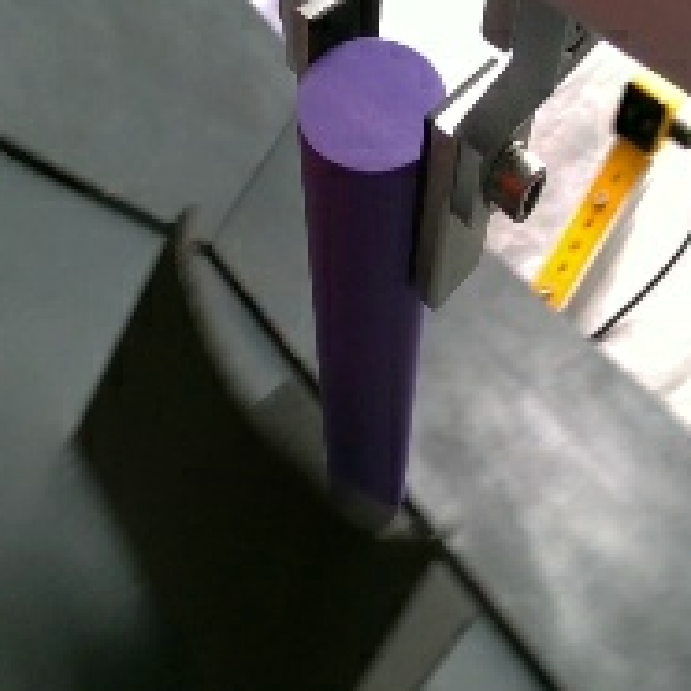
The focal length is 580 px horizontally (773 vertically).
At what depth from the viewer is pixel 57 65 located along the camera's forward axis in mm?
380

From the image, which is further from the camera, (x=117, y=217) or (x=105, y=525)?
(x=117, y=217)

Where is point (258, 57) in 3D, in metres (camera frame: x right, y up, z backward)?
(-0.085, 0.212, -0.566)

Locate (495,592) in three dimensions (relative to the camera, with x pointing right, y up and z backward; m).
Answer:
(0.091, -0.112, -0.352)

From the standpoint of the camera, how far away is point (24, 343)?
0.228 metres

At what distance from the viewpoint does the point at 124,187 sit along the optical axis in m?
0.423

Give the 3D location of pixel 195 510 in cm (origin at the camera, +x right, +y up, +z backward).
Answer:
(-4.5, -3.7, -17.6)

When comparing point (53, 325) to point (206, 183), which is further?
point (206, 183)

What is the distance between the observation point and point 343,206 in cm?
11.8

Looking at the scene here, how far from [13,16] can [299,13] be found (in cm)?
31.8

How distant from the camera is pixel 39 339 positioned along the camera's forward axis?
23.7 cm

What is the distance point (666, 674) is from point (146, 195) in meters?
0.420

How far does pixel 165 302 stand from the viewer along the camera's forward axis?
0.193m

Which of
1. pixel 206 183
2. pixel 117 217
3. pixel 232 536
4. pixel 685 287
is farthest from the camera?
pixel 685 287

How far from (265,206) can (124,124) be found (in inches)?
5.54

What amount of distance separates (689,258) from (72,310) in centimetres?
52.0

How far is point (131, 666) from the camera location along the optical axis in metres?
0.155

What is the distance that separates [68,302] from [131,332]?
98mm

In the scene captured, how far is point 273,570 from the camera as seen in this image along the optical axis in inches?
6.30

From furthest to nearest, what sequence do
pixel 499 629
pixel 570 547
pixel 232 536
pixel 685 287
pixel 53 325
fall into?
pixel 685 287, pixel 570 547, pixel 499 629, pixel 53 325, pixel 232 536

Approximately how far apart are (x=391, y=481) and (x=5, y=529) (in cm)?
11.9

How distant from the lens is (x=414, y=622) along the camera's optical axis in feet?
0.750

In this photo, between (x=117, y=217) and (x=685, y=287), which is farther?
(x=685, y=287)
